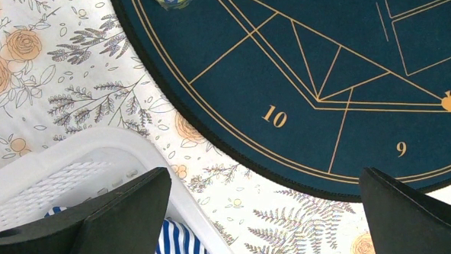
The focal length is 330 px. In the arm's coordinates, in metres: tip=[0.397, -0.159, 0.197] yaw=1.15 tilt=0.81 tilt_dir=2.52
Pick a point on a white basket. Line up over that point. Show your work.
White basket: at (57, 177)
Where the gripper would land: (232, 133)
Gap right in the image ≈ -0.130 m
Gap up in the image ≈ -0.022 m
Image right, in the arm's axes = (cos(yaw), sin(yaw)) = (cos(1.15), sin(1.15)) = (0.408, 0.913)
Image up, in the arm's axes = (-sin(yaw), cos(yaw)) = (-0.913, 0.408)
Move = gap right * image right + gap up * image up = -0.130 * (0.408, 0.913) + (-0.022) * (-0.913, 0.408) = (-0.033, -0.128) m
Target = tip + move = (0.397, -0.159) + (-0.033, -0.128) = (0.364, -0.287) m
Distance to move = sqrt((-0.033)^2 + (-0.128)^2) = 0.132 m
Lined up before the move (within 0.02 m)? 0.132 >= 0.02, so no
